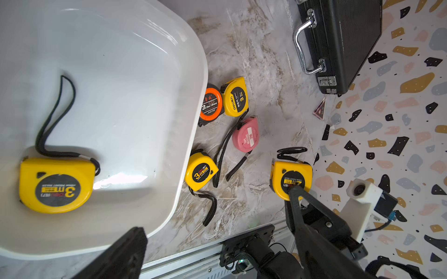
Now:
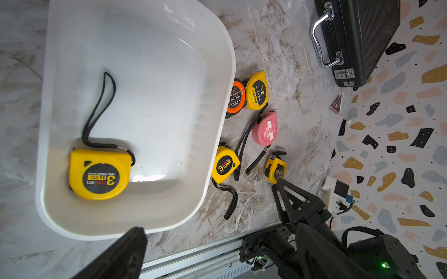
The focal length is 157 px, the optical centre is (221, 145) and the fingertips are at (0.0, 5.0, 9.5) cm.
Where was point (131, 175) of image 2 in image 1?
[96, 185]
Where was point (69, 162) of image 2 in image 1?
[19, 173]
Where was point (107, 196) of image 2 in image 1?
[66, 209]
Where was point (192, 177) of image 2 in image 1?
[165, 185]
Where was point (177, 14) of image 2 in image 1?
[142, 14]
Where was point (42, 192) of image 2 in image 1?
out of view
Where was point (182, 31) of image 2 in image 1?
[151, 33]
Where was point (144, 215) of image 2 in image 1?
[113, 226]
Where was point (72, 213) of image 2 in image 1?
[22, 229]
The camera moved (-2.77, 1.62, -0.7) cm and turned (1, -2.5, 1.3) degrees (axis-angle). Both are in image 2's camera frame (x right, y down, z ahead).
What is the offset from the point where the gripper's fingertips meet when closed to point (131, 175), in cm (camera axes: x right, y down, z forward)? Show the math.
Same point in image 1: (96, 185)
Lens distortion: small
Without the rotation = (96, 185) rotated by (-1, 2.5, -1.3) degrees = (107, 189)
Shift in x = 107 − 131 = -24 px
Pixels from centre = 107 − 221 = -114 px
Depth = (focal length × move right − pixels from centre × move ahead) ÷ shift = (157 × (-2.77) − (-114) × (-0.7)) ÷ (-24) = (-434.89 − 79.8) ÷ (-24) = -514.69 ÷ (-24) = 21.4 cm
Right of the camera ≈ -12.2 cm
Down from the camera ≈ 3.8 cm
Offset = (right, down, depth) − fingertips = (-12.2, 3.8, 21.4) − (0.0, 5.0, 9.5) = (-12.2, -1.2, 11.9) cm
Between the fingers? no
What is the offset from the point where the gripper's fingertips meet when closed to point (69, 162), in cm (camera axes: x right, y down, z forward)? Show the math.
Same point in image 1: (19, 173)
Lens distortion: small
Without the rotation = (19, 173) rotated by (-1, 2.5, -1.3) degrees = (36, 179)
Shift in x = 36 − 69 = -33 px
Pixels from centre = 36 − 221 = -185 px
Depth = (focal length × move right − pixels from centre × move ahead) ÷ shift = (157 × (-2.77) − (-185) × (-0.7)) ÷ (-33) = (-434.89 − 129.5) ÷ (-33) = -564.39 ÷ (-33) = 17.1 cm
Right of the camera ≈ -16.5 cm
Down from the camera ≈ 1.7 cm
Offset = (right, down, depth) − fingertips = (-16.5, 1.7, 17.1) − (0.0, 5.0, 9.5) = (-16.5, -3.3, 7.6) cm
Between the fingers? no
